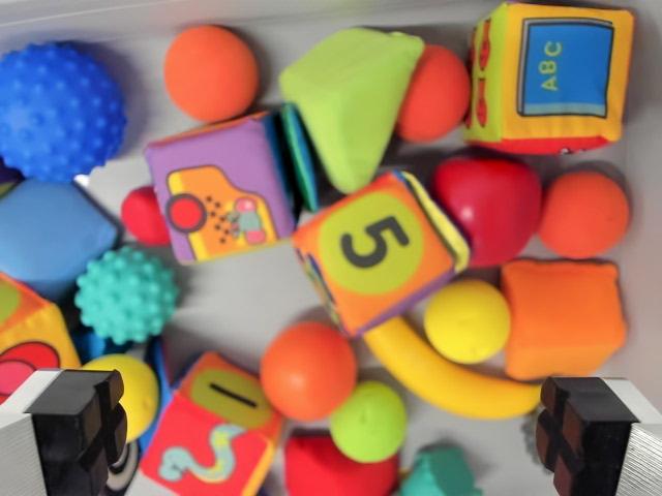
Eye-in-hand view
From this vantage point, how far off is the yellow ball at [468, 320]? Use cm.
36.5 cm

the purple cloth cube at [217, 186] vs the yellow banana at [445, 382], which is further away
the yellow banana

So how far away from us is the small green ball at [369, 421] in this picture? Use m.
0.390 m

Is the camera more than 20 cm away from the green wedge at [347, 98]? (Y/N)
Y

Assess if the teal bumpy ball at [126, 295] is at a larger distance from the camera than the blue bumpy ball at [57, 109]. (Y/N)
Y

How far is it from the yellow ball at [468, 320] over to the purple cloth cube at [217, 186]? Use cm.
19.1 cm

